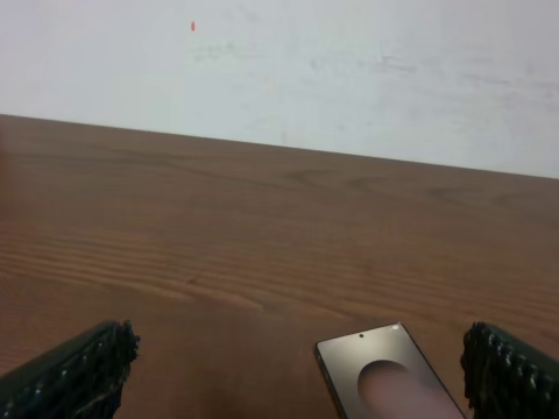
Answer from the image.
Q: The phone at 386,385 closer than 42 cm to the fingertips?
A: Yes
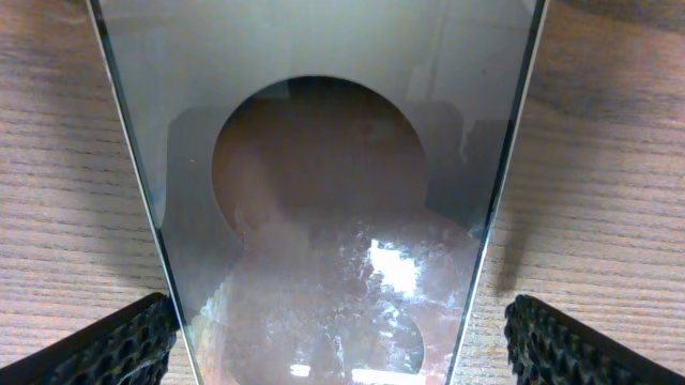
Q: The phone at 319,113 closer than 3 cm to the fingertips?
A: No
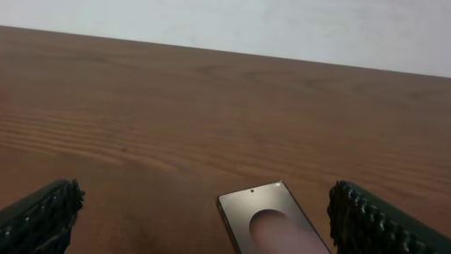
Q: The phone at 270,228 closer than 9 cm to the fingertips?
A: No
